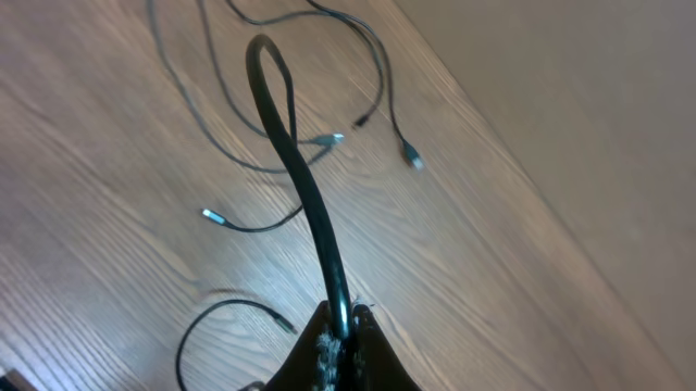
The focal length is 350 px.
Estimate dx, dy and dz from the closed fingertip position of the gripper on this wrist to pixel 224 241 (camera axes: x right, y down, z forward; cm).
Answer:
(-16.7, 2.8, 38.0)

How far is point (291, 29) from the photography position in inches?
21.77

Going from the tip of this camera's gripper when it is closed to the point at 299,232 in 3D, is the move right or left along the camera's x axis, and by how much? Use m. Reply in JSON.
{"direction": "left", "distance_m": 0.070}

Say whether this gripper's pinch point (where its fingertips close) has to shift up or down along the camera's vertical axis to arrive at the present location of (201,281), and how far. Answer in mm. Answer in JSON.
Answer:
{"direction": "down", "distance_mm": 78}

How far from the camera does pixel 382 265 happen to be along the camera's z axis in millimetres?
547

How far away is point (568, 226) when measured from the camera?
2.241 ft

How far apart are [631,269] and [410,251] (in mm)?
431

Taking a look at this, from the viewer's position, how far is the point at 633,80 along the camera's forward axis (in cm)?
44.9

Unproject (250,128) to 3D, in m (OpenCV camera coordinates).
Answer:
(-0.142, -0.097, 0.508)

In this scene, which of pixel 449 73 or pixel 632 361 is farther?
pixel 632 361

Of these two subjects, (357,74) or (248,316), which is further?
(357,74)

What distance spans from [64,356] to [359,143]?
46.4cm

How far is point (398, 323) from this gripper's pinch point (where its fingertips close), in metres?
0.481

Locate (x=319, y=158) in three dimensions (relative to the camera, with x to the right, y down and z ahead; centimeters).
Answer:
(-4.5, -5.8, 53.7)

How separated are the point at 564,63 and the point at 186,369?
65.3cm

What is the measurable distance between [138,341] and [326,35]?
0.512m

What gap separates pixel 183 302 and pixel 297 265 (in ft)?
0.502

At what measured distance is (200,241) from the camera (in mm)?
465

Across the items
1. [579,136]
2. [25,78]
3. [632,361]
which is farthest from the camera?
[632,361]

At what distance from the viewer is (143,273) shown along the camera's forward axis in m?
0.438

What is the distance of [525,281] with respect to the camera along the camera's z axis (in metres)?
0.636

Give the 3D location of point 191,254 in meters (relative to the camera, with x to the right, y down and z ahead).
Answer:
(-0.205, 0.076, 0.459)

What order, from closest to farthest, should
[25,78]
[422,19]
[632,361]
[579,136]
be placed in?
[25,78] < [579,136] < [422,19] < [632,361]

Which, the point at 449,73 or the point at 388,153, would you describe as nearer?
the point at 388,153

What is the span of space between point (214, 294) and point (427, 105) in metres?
0.454

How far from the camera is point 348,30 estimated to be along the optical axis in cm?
58.7

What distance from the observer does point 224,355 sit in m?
0.455
